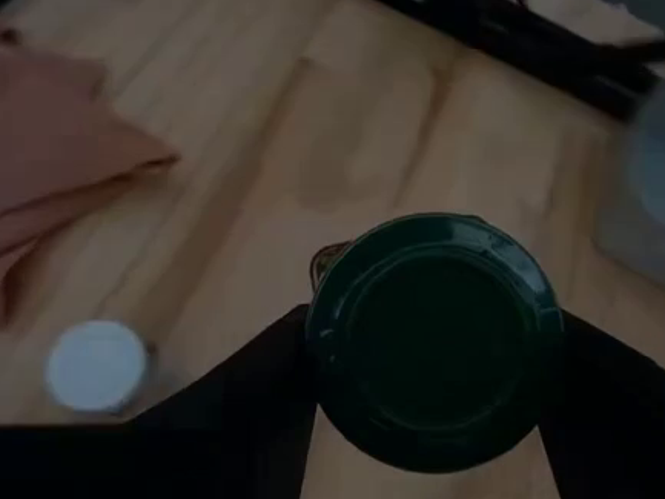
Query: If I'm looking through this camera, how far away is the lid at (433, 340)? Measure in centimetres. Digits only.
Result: 8.3
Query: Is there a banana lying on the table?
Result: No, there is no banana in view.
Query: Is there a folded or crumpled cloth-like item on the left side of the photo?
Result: Yes, there is
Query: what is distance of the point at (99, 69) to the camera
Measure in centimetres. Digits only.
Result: 44.2
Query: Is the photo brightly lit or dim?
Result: Dim
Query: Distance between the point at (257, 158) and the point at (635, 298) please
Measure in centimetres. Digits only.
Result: 37.3
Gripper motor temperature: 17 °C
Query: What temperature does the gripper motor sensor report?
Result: 17 °C
